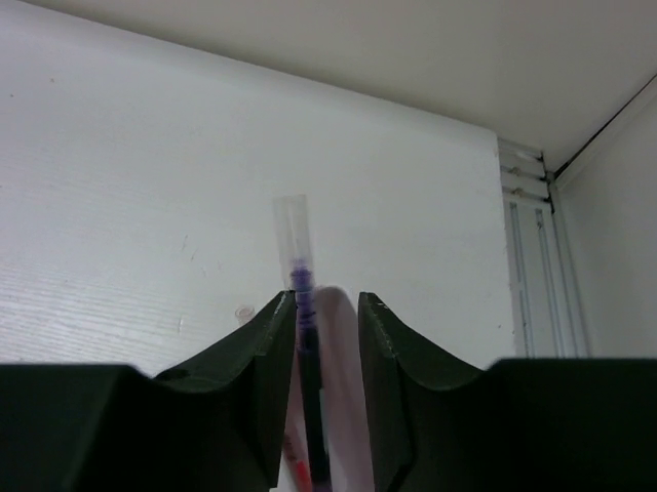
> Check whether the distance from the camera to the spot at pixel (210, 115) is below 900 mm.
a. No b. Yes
b.
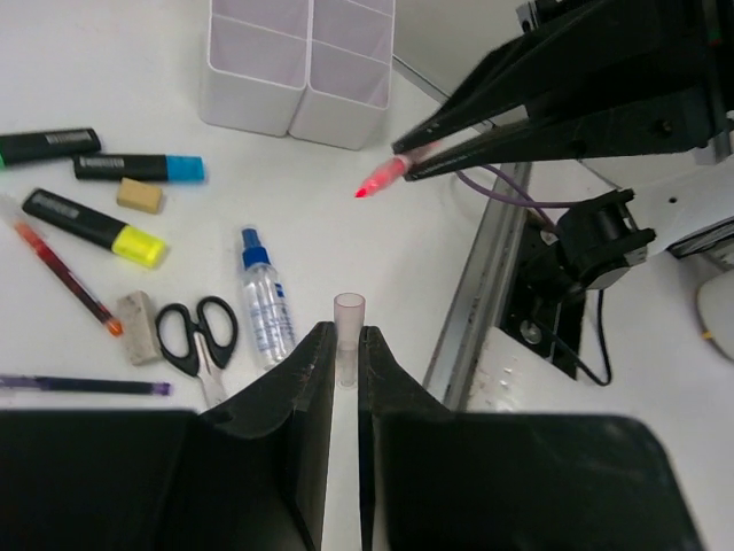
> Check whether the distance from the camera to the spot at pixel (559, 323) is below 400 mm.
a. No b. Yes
a.
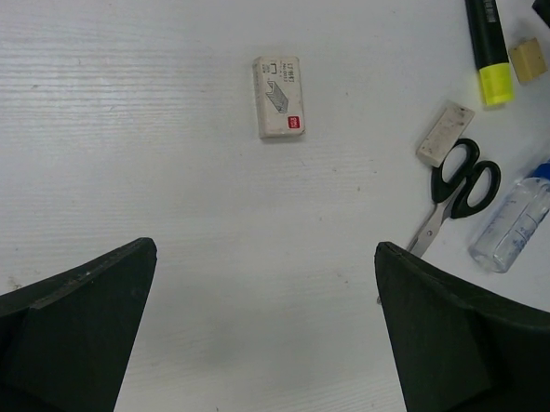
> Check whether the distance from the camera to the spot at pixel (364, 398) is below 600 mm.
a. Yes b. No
a.
